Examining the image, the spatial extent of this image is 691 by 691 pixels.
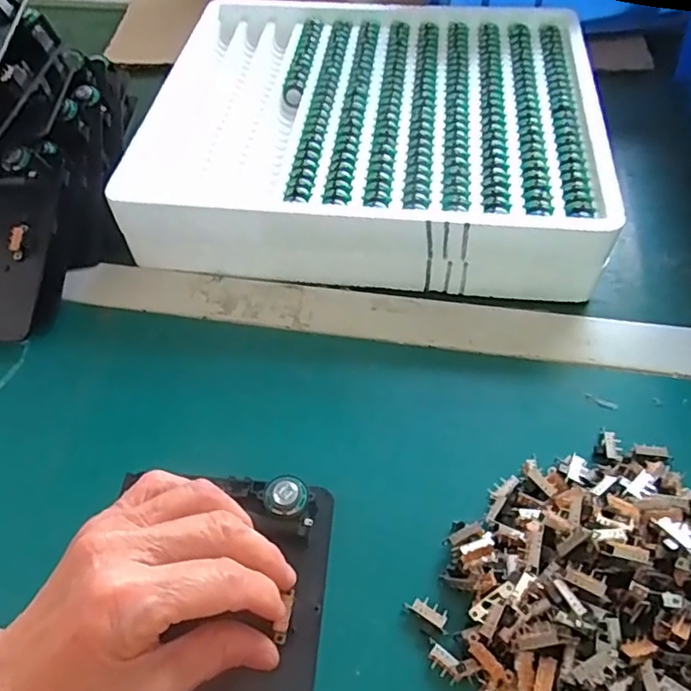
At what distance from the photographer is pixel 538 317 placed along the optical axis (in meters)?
0.373

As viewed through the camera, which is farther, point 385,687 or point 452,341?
point 452,341

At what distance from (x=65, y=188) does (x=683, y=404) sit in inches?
16.61

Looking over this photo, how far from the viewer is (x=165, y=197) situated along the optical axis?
1.196 ft

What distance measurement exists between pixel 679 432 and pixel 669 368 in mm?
45

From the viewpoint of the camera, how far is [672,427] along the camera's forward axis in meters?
0.321

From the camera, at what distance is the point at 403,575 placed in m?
0.274

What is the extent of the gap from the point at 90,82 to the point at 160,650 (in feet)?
1.457

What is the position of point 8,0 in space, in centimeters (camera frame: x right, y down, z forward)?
(-23.8, -24.3, 41.4)

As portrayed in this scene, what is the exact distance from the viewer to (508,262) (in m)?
0.366

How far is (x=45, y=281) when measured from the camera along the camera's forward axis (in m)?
0.374

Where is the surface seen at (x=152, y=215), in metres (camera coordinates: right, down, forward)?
(-0.126, -0.084, 0.378)

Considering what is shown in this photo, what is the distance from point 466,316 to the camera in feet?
1.228

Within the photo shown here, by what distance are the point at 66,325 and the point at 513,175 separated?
30.7 centimetres

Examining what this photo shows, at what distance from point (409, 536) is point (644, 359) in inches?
7.09

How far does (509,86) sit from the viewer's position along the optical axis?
458 millimetres

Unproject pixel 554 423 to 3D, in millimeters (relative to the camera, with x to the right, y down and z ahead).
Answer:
(117, 44, 326)

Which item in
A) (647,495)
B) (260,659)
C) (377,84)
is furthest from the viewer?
(377,84)

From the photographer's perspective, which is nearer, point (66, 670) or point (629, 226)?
point (66, 670)

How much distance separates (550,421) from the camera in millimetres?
327

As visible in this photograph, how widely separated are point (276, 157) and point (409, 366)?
175mm

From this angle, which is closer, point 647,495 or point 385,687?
point 385,687

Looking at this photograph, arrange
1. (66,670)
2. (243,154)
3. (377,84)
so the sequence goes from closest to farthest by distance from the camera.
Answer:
(66,670) < (243,154) < (377,84)
